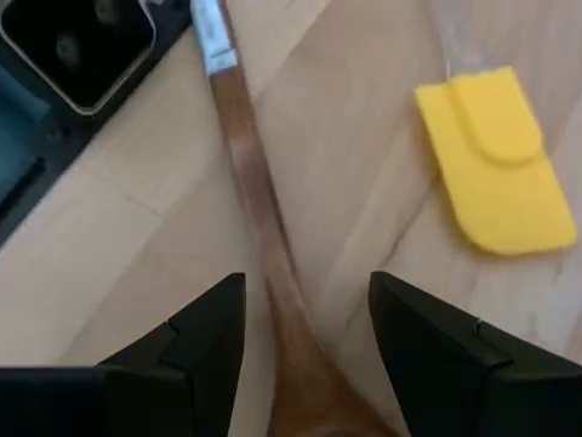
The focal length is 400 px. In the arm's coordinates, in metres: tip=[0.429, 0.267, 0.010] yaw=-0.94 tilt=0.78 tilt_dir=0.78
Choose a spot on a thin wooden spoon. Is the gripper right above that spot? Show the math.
Thin wooden spoon: at (319, 407)
Where the gripper would land: (306, 288)
Offset right in the picture ≈ 0.001 m
Offset up in the picture ≈ -0.031 m
Picture right, in the arm's axes = (cos(yaw), sin(yaw)) = (cos(-0.94), sin(-0.94)) = (0.590, -0.808)
Picture up, in the arm's axes = (-sin(yaw), cos(yaw)) = (0.808, 0.590)
Move = offset right × picture right + offset up × picture up = 0.001 × (0.590, -0.808) + (-0.031) × (0.808, 0.590) = (-0.024, -0.019) m
Target = tip + move = (0.429, 0.267) + (-0.024, -0.019) = (0.405, 0.248) m
Distance to move = √((-0.024)² + (-0.019)²) = 0.031 m
Lined up (within 0.02 m)? 0.031 ≥ 0.02, so no
